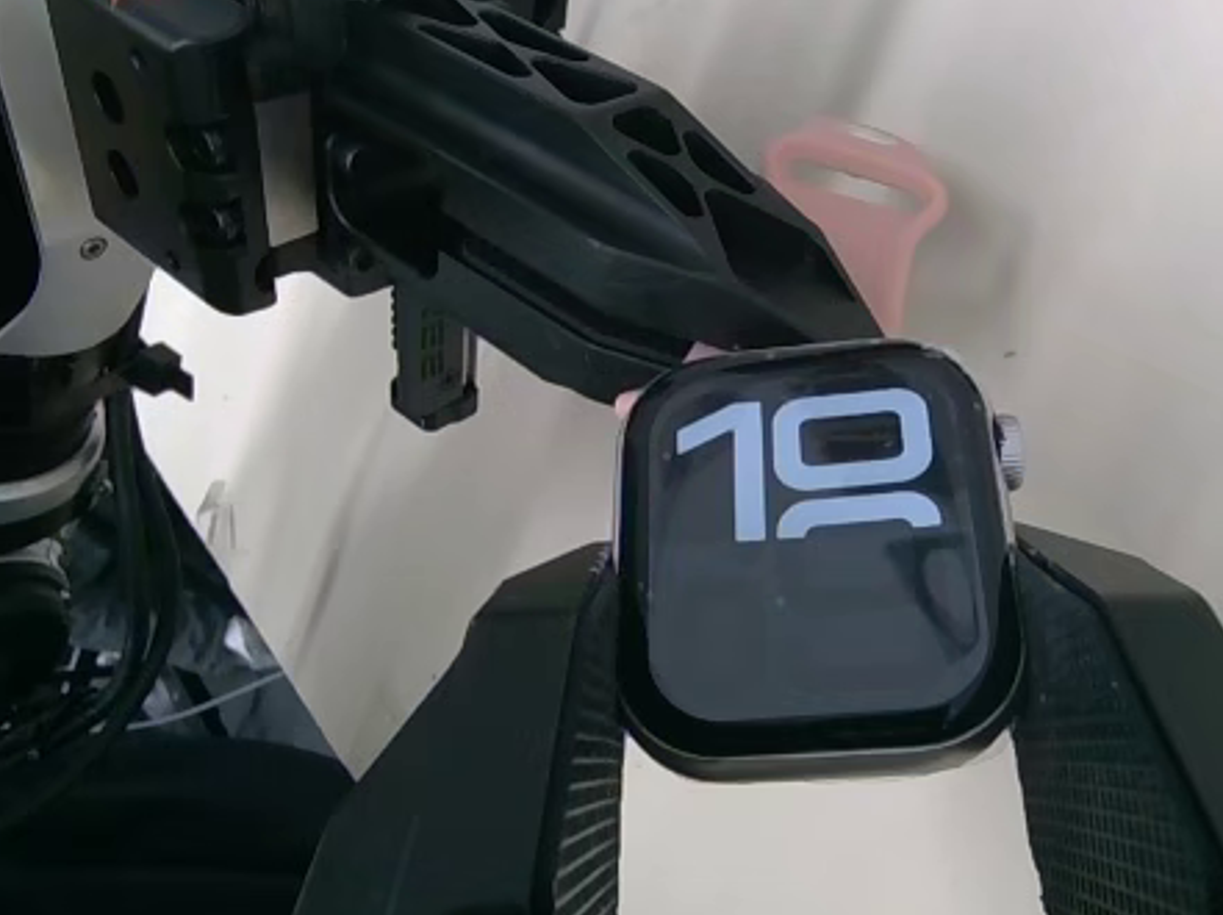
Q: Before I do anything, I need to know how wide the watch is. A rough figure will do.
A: roughly 3 cm
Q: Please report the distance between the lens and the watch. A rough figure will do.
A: roughly 9 cm
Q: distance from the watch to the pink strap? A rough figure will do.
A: roughly 12 cm
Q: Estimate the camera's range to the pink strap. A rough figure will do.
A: roughly 19 cm
